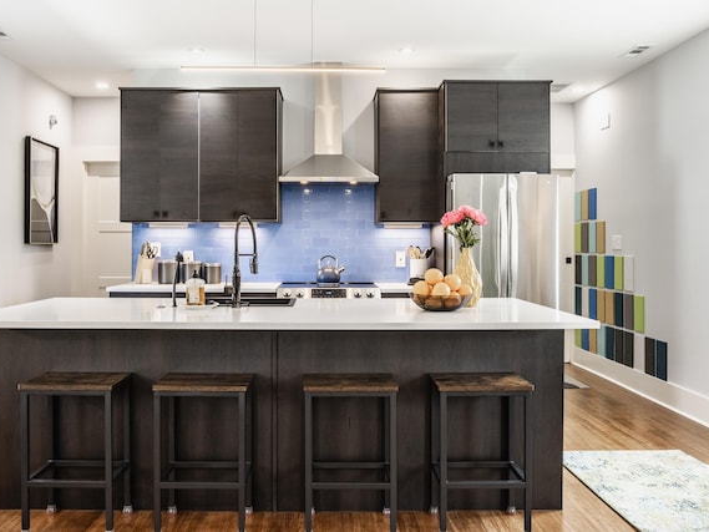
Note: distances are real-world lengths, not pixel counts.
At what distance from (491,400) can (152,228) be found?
3706 millimetres

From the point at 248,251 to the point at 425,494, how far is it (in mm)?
3183

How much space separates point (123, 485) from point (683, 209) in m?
4.27

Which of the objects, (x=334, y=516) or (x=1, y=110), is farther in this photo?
(x=1, y=110)

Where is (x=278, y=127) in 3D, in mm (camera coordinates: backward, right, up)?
(-5150, -639, 1162)

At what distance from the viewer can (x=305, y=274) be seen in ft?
18.2

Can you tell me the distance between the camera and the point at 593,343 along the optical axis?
20.2ft

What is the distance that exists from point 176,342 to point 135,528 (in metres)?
0.83

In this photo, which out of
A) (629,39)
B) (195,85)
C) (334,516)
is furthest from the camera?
(195,85)

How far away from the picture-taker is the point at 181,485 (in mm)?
2546

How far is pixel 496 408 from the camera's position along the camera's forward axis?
9.59ft

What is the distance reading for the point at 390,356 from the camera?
113 inches

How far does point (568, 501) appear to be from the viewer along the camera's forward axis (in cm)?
303

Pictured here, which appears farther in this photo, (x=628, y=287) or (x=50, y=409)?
(x=628, y=287)

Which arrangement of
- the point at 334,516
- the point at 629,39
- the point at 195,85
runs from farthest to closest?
the point at 195,85 → the point at 629,39 → the point at 334,516

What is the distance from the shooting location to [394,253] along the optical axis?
5.60 metres

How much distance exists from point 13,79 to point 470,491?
4798 mm

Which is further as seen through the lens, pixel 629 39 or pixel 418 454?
pixel 629 39

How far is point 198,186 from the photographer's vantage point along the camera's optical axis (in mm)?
5127

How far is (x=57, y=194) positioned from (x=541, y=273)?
14.6 feet

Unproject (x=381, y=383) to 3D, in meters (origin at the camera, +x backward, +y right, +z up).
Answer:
(-2.63, 0.12, -0.50)

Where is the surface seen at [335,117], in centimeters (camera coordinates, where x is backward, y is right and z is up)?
(-536, -16, 129)

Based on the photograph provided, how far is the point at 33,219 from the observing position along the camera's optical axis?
5.33 meters
